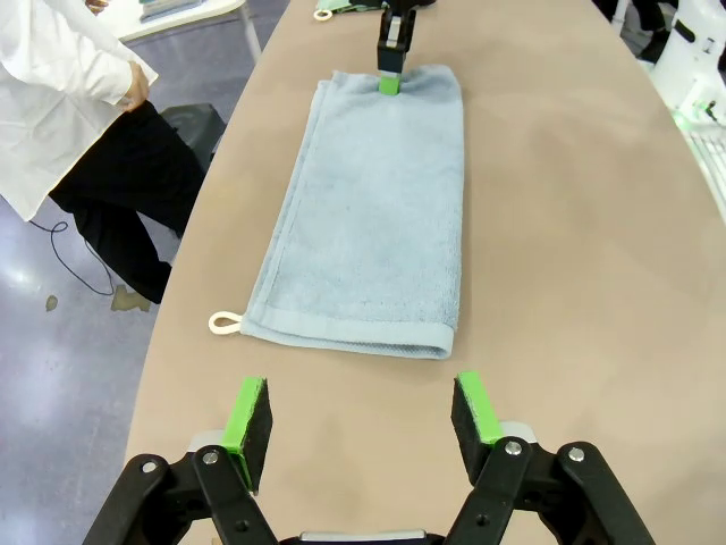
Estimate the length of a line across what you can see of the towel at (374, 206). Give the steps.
Physical span ≈ 16.9 cm
Edge pixels: (284, 198), (461, 215)
Apparent span = sqrt((461 - 284)^2 + (215 - 198)^2) = 178 px
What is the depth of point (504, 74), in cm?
47.1
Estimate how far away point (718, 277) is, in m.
0.305
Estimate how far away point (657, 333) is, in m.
0.290
